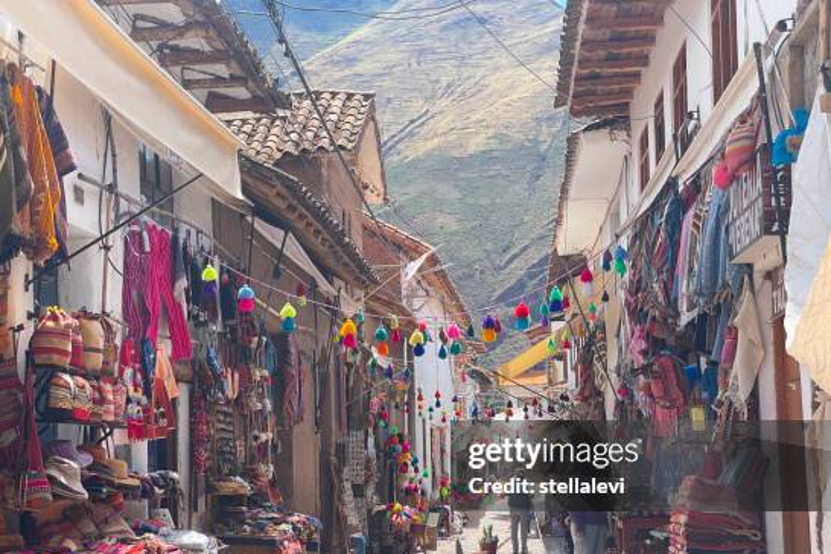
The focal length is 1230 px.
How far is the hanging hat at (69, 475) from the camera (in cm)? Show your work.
Edge pixels: (66, 458), (66, 497)
Actual span ≈ 24.5 cm
Span in pixels = 497 − 458 = 39 px
Distance = focal length × actual span ÷ span in pixels = 1230 × 24.5 ÷ 39 = 772.7 cm
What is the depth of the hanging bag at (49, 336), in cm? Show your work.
Edge pixels: (52, 306), (52, 366)
Actual span ≈ 38.2 cm
Span in pixels = 366 − 306 = 60 px
Distance = focal length × actual span ÷ span in pixels = 1230 × 38.2 ÷ 60 = 783.1 cm
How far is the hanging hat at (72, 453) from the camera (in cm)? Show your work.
Edge pixels: (47, 445), (93, 459)
Actual span ≈ 31.9 cm
Span in pixels = √((93 − 47)² + (459 − 445)²) = 48 px
Distance = focal length × actual span ÷ span in pixels = 1230 × 31.9 ÷ 48 = 817.4 cm
